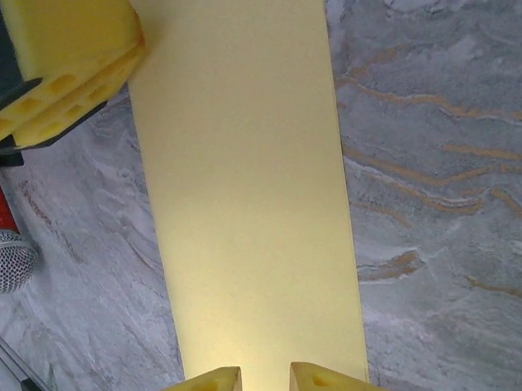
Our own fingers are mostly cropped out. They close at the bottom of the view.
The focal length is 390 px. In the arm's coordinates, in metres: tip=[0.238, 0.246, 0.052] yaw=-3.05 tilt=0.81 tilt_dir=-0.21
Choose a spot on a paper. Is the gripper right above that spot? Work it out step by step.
Paper: at (242, 198)
Going straight down, the gripper lands at: (352, 331)
Gap right in the image: about -0.046 m
Gap up in the image: about 0.037 m
Image right, in the arm's axes = (cos(yaw), sin(yaw)) = (cos(-3.05), sin(-3.05)) = (-0.996, -0.091)
Image up, in the arm's axes = (-sin(yaw), cos(yaw)) = (0.091, -0.996)
Move = gap right * image right + gap up * image up = -0.046 * (-0.996, -0.091) + 0.037 * (0.091, -0.996) = (0.049, -0.033) m
New position = tip + move = (0.238, 0.246) + (0.049, -0.033) = (0.287, 0.213) m
Distance to move = sqrt(0.049^2 + (-0.033)^2) = 0.059 m
Lined up (within 0.02 m)? 0.059 >= 0.02, so no
